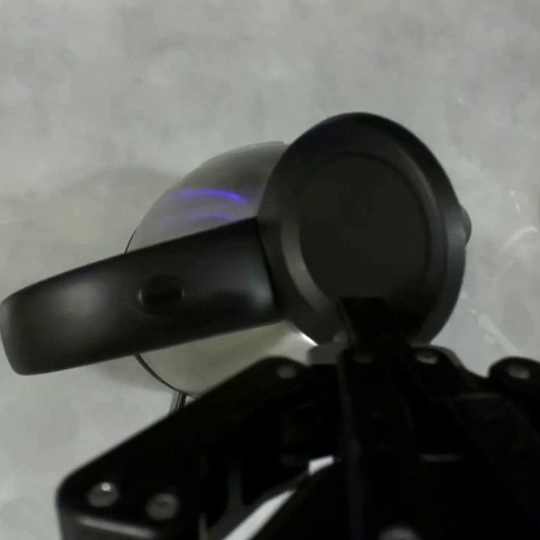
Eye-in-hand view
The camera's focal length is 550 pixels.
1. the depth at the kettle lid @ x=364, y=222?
Roughly 20.2cm.
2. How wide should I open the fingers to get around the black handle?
I'd estimate 3.6cm.
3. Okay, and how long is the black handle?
Roughly 11.2cm.
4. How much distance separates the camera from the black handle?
Close to 20.3cm.
